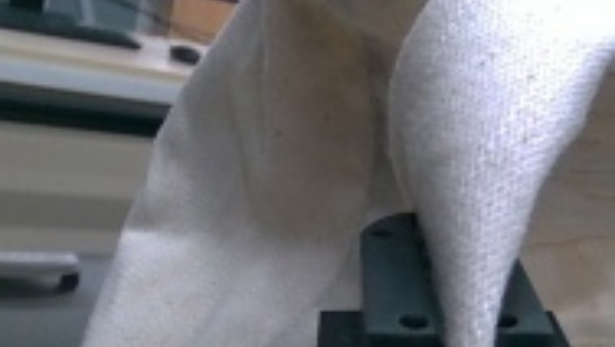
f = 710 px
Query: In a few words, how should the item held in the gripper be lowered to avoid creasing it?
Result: Slowly, letting it spread out flat
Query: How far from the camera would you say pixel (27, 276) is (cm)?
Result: Approx. 204.6 centimeters
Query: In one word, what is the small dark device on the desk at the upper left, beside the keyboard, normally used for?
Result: Pointing
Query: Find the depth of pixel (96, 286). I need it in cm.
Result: Approx. 217.5 centimeters
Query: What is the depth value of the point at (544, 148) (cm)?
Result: Approx. 9.2 centimeters
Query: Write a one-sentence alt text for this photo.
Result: A black gripper holds a pale woven cloth up close, with a blurry desk in the background.
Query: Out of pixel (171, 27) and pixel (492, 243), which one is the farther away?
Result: Pixel (171, 27)
